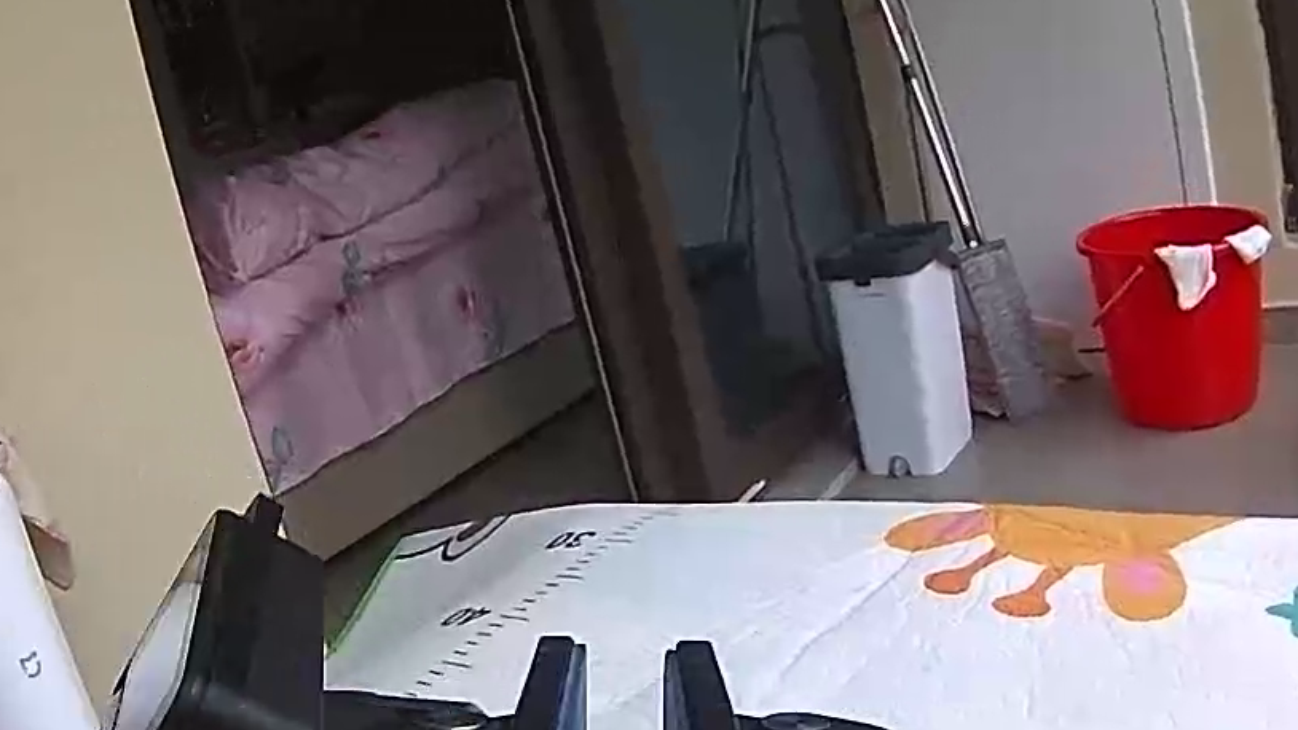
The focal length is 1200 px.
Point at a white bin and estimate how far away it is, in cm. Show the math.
Position in the image: (892, 287)
Edges: (880, 230), (914, 475)
Span in the image = √((914 − 880)² + (475 − 230)²) = 247 px
True span ≈ 42.2 cm
Depth = focal length × true span / span in the image = 1200 × 42.2 / 247 = 205.0 cm
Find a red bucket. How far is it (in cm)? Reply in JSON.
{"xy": [1176, 365], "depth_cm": 182.8}
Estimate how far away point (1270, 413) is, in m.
1.823
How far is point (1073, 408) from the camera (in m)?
2.090
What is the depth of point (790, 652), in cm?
56.7
